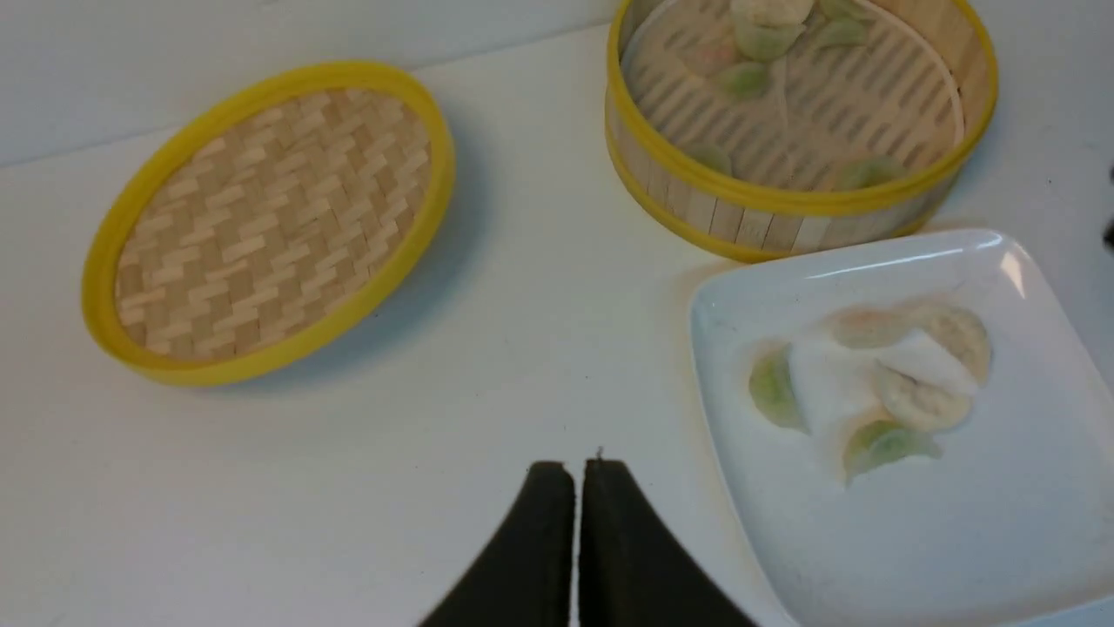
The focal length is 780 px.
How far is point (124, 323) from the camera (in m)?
0.491
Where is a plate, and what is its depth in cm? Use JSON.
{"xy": [961, 538], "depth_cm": 44.1}
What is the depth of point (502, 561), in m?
0.086
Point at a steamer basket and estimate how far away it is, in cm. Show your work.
Position in the image: (895, 97)
Edge pixels: (606, 131), (984, 131)
Span in pixels = 984 − 606 = 378 px
Real span ≈ 24.7 cm
Depth = focal length × real span ÷ span in pixels = 780 × 24.7 ÷ 378 = 51.0 cm
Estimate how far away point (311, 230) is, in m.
0.517
